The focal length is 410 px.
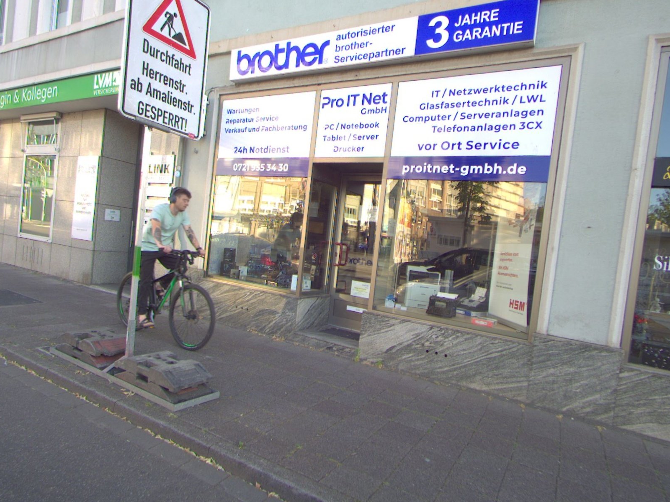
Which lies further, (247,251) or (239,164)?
(247,251)

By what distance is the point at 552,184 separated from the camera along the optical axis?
13.4 ft

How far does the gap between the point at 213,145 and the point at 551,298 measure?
4.97m

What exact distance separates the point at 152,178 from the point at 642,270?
678 centimetres

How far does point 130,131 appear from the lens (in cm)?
818

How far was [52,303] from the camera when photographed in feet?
20.0

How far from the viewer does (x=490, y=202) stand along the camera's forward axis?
1211 centimetres

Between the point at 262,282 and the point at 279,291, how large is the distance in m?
0.59

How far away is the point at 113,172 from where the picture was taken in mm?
7951

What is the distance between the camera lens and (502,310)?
4759 mm

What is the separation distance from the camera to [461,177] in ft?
14.6

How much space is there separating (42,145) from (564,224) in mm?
9862

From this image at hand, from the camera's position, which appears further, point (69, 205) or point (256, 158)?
point (69, 205)

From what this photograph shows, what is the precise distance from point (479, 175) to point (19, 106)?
922 cm

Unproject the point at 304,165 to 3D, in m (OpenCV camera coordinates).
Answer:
(-0.40, -1.08, 5.48)

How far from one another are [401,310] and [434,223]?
12.5 meters

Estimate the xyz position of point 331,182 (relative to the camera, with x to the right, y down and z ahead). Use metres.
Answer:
(-0.04, -0.93, 5.87)

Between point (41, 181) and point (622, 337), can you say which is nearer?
point (622, 337)

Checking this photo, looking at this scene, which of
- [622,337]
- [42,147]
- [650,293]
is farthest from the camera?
[42,147]

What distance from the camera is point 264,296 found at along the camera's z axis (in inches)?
223

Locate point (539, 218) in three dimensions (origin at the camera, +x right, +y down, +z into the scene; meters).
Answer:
(2.09, -0.32, 4.28)

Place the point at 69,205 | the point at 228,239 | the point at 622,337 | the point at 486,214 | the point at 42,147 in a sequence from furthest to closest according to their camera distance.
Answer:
the point at 486,214
the point at 42,147
the point at 69,205
the point at 228,239
the point at 622,337

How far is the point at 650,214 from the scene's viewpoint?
369 centimetres
